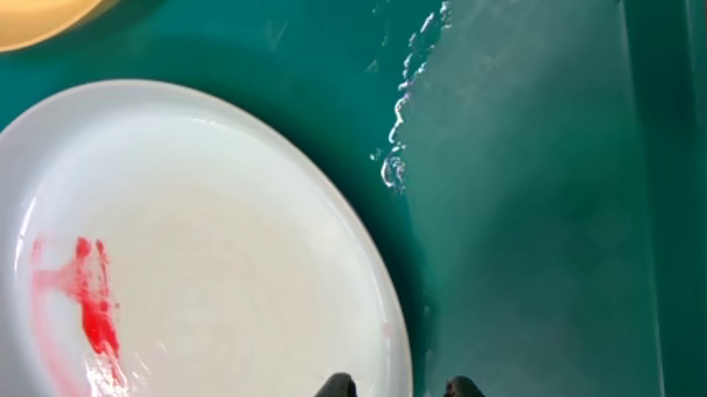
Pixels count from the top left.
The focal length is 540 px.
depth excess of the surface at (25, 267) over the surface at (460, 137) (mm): 65
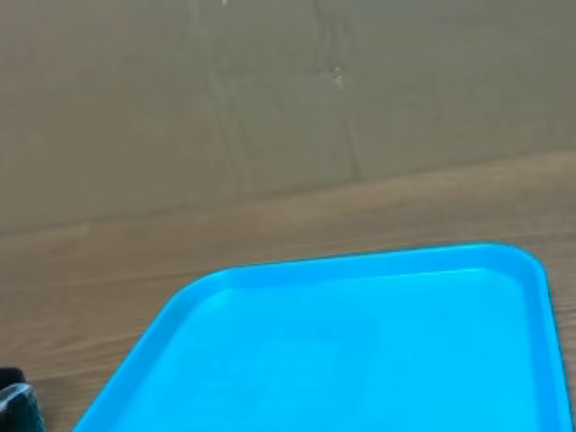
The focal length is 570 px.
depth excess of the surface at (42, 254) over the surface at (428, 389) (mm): 400
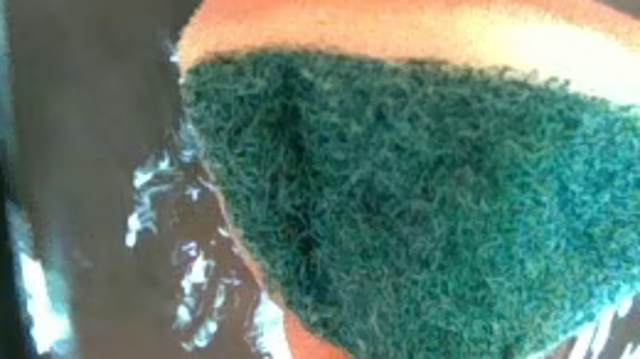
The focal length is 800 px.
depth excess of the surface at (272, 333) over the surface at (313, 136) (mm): 133
